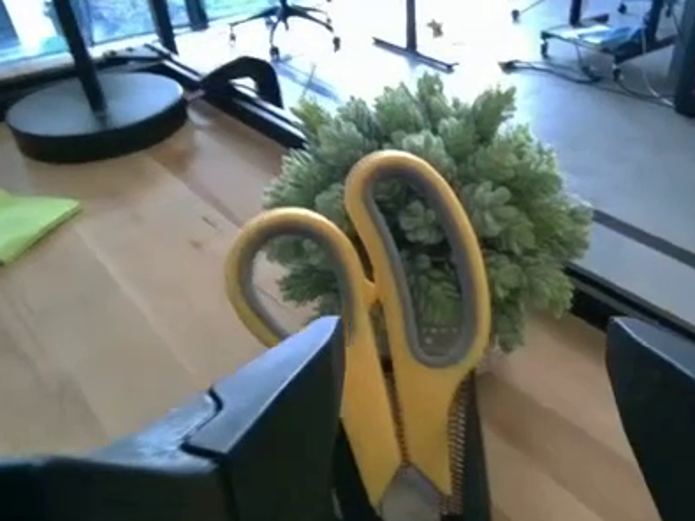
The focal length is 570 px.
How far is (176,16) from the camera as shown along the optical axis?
3491mm

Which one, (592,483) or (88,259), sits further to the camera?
(88,259)

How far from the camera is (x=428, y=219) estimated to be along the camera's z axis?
22.3 cm

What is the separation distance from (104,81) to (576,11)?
11.131 ft

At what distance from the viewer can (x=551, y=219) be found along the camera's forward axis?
23.6 cm

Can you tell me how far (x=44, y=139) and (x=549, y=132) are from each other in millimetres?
2241

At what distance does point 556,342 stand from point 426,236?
13.8cm

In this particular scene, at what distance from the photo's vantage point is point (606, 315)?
12.29 inches

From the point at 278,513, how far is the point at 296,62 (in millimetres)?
3518

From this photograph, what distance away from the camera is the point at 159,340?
34.7cm

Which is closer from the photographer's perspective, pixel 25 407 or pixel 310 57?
pixel 25 407

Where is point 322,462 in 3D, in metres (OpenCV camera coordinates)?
(-0.004, 0.032, 0.094)

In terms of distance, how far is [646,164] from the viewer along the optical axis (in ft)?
6.933

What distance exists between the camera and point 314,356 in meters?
0.087

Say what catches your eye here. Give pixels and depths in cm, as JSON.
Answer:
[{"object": "plant", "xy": [528, 206], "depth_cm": 23.0}]

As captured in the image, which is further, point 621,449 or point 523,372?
point 523,372

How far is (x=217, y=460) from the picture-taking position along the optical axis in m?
0.060

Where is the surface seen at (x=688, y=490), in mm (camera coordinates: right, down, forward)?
(48, 32, 74)
